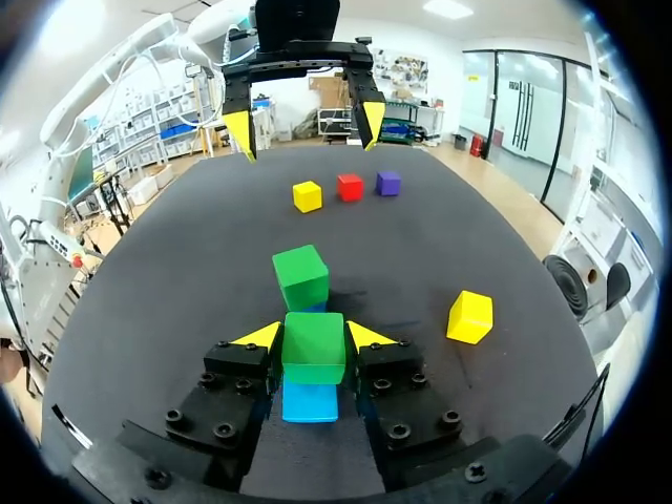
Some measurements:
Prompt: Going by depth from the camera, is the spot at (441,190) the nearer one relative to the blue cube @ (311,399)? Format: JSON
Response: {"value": false}

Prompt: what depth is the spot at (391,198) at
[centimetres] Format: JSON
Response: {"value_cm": 33}

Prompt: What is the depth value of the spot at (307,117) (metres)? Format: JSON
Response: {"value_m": 3.59}

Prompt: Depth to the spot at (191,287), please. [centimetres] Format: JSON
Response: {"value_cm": 20}

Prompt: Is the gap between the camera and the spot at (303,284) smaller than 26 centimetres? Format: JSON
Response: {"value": true}

